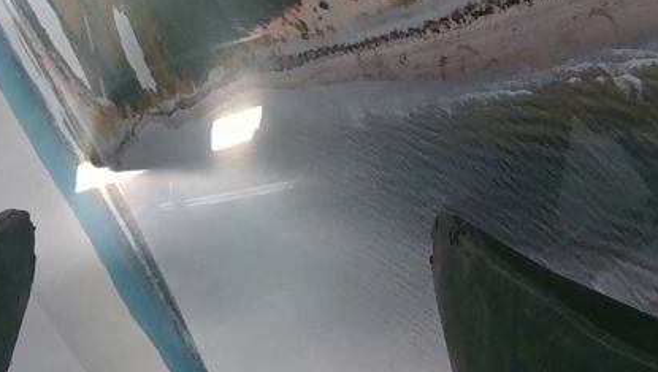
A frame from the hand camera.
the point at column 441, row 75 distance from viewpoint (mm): 143
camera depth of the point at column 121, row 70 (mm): 152
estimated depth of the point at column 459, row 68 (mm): 142
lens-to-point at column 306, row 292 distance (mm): 174
